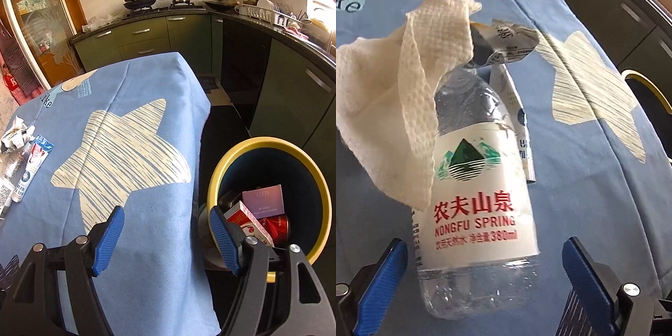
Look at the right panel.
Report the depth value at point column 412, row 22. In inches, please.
4.4 inches

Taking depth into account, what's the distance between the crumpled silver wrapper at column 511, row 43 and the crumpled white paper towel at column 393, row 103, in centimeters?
9.1 centimeters

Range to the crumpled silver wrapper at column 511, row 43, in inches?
5.8 inches

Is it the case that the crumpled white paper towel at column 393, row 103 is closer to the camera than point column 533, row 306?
yes

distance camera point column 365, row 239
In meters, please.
0.128 meters

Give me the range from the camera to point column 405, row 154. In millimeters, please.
103 millimeters

